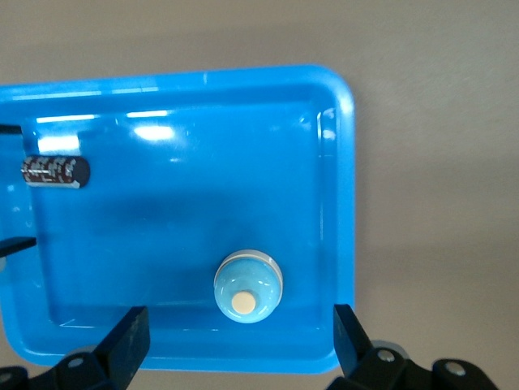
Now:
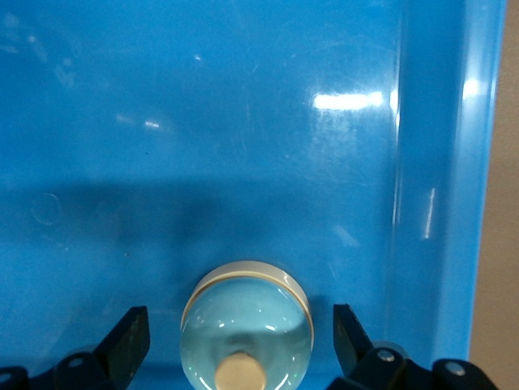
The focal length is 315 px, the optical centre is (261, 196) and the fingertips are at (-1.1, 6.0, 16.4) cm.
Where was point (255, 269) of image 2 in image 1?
[252, 253]
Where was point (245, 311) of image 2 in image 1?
[246, 273]
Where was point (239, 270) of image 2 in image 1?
[244, 254]
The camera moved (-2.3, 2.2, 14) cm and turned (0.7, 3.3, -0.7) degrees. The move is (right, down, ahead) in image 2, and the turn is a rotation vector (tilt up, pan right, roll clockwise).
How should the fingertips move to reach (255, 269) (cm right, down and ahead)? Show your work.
Match in image 1: (252, 253)
Lens distortion: small
Corrected for the turn = (252, 253) rotated by (-0.7, -3.3, 0.7) degrees = (233, 257)
Shift in x = 233 − 255 = -22 px
Pixels from centre = 233 − 261 = -28 px
Depth = (focal length × move right − pixels from centre × move ahead) ÷ shift = (315 × (-2.3) − (-28) × 14) ÷ (-22) = (-724.5 − (-392)) ÷ (-22) = -332.5 ÷ (-22) = 15.1 cm
Right of the camera = (x − centre x) × depth ÷ focal length = (255 − 261) × 15.1 ÷ 315 = -0.3 cm
Down from the camera = (y − centre y) × depth ÷ focal length = (269 − 196) × 15.1 ÷ 315 = 3.5 cm
From the fingertips = (right, down, depth) − fingertips = (-0.3, 3.5, 15.1) − (-1.1, 6.0, 16.4) = (0.8, -2.5, -1.3) cm
Would closing now pinch that exact spot? no
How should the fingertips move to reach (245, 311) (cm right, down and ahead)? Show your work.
Match in image 1: (246, 273)
Lens distortion: small
Corrected for the turn = (246, 273) rotated by (-0.7, -3.3, 0.7) degrees = (227, 277)
Shift in y = 277 − 311 = -34 px
Pixels from centre = 277 − 196 = 81 px
Depth = (focal length × move down − pixels from centre × move ahead) ÷ shift = (315 × 2.2 − 81 × 14) ÷ (-34) = (693 − 1134) ÷ (-34) = -441 ÷ (-34) = 13.0 cm
Right of the camera = (x − centre x) × depth ÷ focal length = (245 − 261) × 13.0 ÷ 315 = -0.7 cm
Down from the camera = (y − centre y) × depth ÷ focal length = (311 − 196) × 13.0 ÷ 315 = 4.7 cm
From the fingertips = (right, down, depth) − fingertips = (-0.7, 4.7, 13.0) − (-1.1, 6.0, 16.4) = (0.4, -1.3, -3.4) cm
Would closing now pinch that exact spot? maybe
